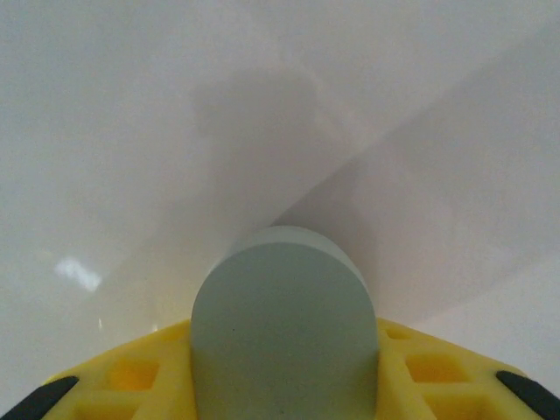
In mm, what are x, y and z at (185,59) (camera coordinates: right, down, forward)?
(-22, -35, 80)

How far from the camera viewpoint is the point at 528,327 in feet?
0.350

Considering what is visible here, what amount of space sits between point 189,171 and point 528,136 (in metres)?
0.090

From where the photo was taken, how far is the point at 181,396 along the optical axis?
6.1 centimetres

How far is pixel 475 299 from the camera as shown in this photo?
10.3cm

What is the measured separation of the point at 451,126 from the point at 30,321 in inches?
4.93

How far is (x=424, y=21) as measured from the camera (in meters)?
0.081

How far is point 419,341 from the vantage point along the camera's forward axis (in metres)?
0.073

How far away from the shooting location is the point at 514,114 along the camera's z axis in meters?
0.089

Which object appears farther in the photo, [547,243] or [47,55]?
[547,243]

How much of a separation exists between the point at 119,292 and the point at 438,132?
9.5cm

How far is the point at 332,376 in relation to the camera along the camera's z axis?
0.223ft

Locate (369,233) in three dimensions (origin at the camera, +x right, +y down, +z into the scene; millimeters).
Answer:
(24, 7, 95)

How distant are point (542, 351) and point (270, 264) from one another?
10.2 cm

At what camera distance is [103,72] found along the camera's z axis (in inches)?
3.12

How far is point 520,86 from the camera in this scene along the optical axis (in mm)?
87

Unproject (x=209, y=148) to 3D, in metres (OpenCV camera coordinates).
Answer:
(-0.018, -0.015, 0.086)

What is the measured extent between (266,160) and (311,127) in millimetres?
14

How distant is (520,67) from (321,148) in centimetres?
5.4

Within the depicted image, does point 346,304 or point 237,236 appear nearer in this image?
point 346,304
